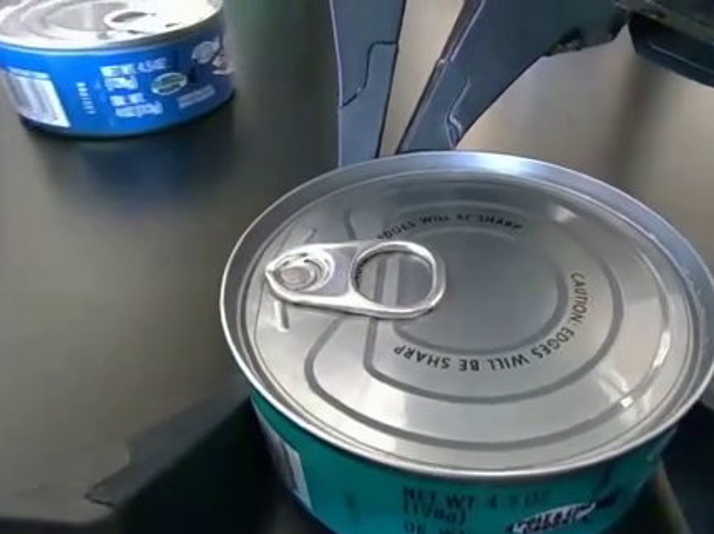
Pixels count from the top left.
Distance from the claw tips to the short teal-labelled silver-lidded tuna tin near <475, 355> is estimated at 0.030 metres.
